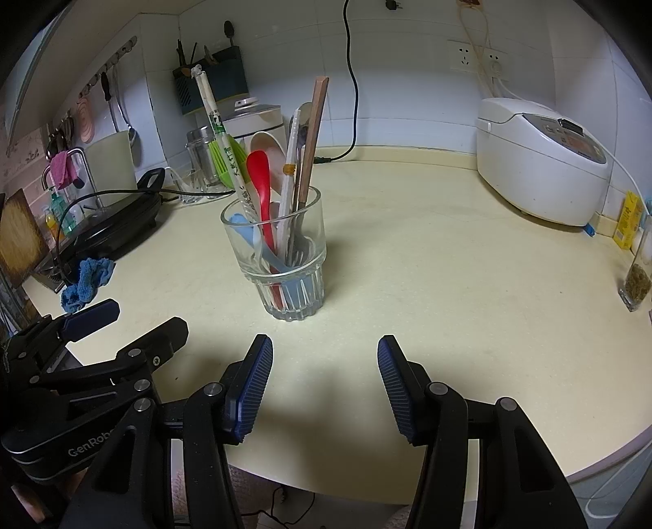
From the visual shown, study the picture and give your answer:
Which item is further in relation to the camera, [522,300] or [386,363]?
[522,300]

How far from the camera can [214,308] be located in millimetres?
268

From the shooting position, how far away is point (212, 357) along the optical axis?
215mm

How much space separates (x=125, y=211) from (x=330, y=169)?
51.2 centimetres

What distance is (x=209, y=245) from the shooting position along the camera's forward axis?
15.10 inches

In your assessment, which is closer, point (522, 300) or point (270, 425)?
point (270, 425)

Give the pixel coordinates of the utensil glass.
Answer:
[285, 261]

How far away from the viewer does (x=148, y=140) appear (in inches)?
21.50

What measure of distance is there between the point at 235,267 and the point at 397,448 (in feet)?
0.934

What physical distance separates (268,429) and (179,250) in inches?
13.80

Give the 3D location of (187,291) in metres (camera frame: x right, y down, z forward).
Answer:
(-0.179, 0.019, 0.299)

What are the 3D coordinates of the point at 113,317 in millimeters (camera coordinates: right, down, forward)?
(-172, 33, 152)

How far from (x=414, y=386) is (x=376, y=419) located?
0.100 m

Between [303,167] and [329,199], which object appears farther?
[329,199]

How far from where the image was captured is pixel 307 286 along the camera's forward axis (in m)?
0.222

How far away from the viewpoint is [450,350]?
19.1 centimetres

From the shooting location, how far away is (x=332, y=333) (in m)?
0.224

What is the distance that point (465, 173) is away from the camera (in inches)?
21.30
